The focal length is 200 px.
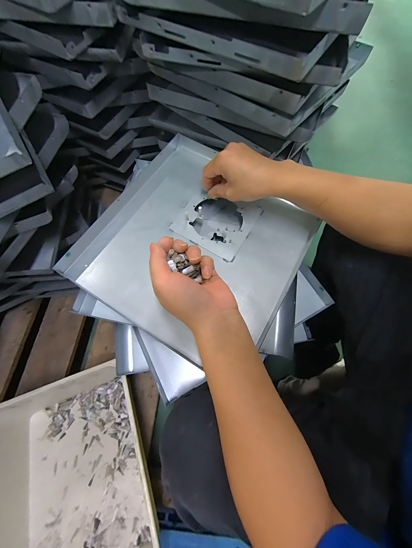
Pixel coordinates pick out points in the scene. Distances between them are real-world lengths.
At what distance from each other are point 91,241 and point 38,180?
0.118m

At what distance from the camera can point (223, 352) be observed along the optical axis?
0.660 ft

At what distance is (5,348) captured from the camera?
21.31 inches

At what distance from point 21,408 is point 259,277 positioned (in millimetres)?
582

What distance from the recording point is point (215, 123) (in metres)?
0.417

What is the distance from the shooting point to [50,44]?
0.351 meters

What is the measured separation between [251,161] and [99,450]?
65.7cm

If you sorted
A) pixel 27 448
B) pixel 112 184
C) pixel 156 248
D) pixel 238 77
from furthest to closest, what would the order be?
pixel 112 184, pixel 27 448, pixel 238 77, pixel 156 248

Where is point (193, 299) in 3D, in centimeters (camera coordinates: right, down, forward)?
(-1.2, 2.6, 21.1)

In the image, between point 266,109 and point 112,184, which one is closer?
point 266,109

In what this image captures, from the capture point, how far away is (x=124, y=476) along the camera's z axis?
44.0 centimetres

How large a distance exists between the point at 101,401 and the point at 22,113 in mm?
609

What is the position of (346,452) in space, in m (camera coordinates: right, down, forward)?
(0.195, 0.248, 0.284)

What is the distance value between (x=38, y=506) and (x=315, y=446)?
54.5cm

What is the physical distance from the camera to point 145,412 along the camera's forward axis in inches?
19.93

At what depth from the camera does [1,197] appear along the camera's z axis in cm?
31.6

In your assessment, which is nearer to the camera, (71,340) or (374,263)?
(374,263)

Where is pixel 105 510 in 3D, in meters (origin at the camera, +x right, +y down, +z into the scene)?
(-0.203, 0.481, 0.415)

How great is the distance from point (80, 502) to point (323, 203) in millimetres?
714

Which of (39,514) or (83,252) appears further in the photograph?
(39,514)

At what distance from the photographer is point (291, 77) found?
0.279m

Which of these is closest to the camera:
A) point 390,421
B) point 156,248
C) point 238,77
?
point 156,248

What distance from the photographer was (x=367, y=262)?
354mm
